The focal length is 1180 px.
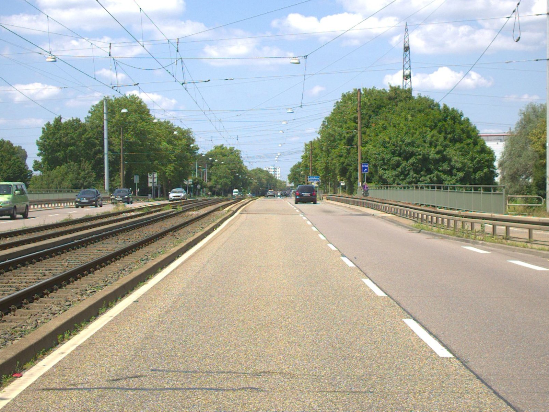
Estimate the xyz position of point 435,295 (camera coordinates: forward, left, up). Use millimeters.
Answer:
(16451, -2248, -1235)

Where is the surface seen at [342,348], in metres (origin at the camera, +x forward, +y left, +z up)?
(10.84, -0.63, -1.30)

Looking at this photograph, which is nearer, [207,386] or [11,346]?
[207,386]

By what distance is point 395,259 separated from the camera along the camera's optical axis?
24260mm

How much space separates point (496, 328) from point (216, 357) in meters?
3.67

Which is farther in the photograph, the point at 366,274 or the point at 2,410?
the point at 366,274

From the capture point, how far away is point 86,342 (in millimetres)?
11051

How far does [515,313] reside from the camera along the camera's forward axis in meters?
14.2

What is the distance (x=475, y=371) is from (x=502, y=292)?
24.6 ft

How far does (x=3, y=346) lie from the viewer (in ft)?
33.7

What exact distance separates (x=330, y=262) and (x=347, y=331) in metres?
10.9

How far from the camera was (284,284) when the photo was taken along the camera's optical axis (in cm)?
1776

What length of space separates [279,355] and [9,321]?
11.4 feet

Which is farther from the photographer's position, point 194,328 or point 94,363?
point 194,328

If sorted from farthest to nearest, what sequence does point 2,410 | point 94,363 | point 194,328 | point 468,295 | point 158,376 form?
point 468,295 → point 194,328 → point 94,363 → point 158,376 → point 2,410

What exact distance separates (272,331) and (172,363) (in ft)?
7.61

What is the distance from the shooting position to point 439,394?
8513mm

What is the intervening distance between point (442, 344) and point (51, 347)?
3.66 meters

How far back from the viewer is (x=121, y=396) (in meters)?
8.23

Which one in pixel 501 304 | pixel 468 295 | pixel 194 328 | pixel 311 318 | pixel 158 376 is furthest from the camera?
pixel 468 295

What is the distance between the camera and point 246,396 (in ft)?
27.3

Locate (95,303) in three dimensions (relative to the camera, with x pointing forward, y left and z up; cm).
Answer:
(1311, 199, -108)

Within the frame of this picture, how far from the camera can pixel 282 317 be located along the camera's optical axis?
1333 cm
